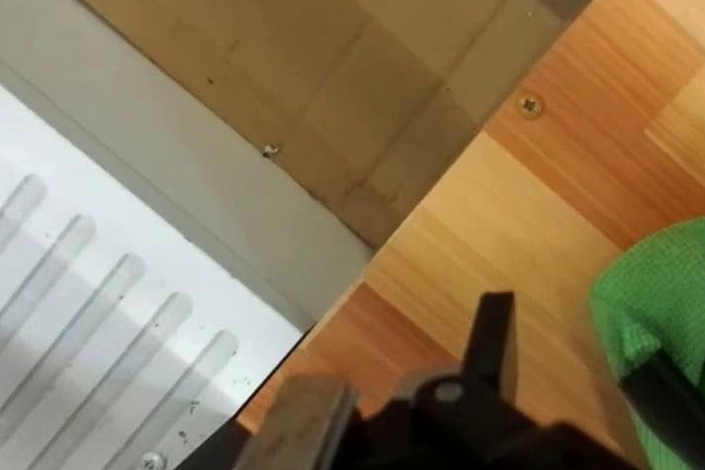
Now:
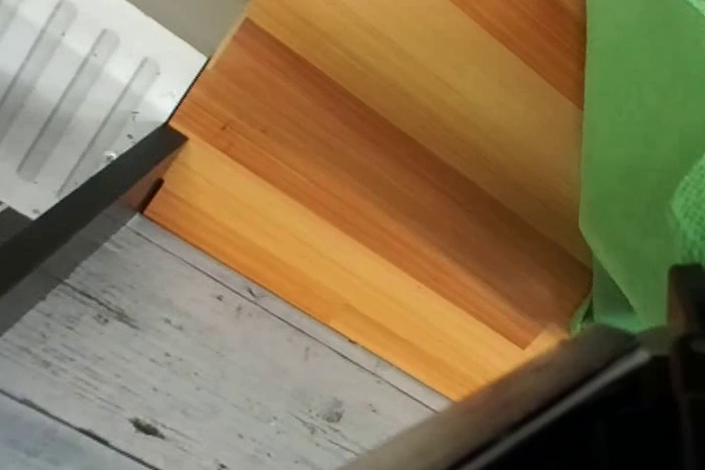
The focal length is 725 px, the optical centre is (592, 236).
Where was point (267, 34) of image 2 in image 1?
[380, 299]
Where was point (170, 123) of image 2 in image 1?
[238, 418]
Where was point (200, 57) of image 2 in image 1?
[293, 333]
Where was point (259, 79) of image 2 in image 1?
[365, 363]
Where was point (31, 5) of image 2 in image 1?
[87, 259]
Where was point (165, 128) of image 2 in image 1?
[231, 425]
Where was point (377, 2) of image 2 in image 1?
[538, 267]
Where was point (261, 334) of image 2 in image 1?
out of view
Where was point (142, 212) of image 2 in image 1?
out of view
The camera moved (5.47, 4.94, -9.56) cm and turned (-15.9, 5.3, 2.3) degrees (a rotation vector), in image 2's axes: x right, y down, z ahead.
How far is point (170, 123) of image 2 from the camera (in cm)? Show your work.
Match in image 1: (238, 418)
Lens distortion: small
Without the rotation = (238, 418) rotated by (15.9, -5.3, -2.3) degrees = (168, 232)
Disparity in y = 232 - 123 = 109 px
Pixels from centre = 232 - 236 = -4 px
Depth = (focal length * move down - pixels from centre * move ahead) / disparity = (725 * 4.94 - (-4) * (-9.56)) / 109 = (3581.5 - 38.24) / 109 = 3543.26 / 109 = 32.5 cm
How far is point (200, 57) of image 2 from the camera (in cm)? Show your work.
Match in image 1: (293, 333)
Lens distortion: small
Without the rotation = (293, 333) rotated by (15.9, -5.3, -2.3) degrees = (211, 144)
Disparity in y = 144 - 57 = 87 px
Pixels from centre = 144 - 236 = -92 px
Depth = (focal length * move down - pixels from centre * move ahead) / disparity = (725 * 4.94 - (-92) * (-9.56)) / 87 = (3581.5 - 879.52) / 87 = 2701.98 / 87 = 31.1 cm
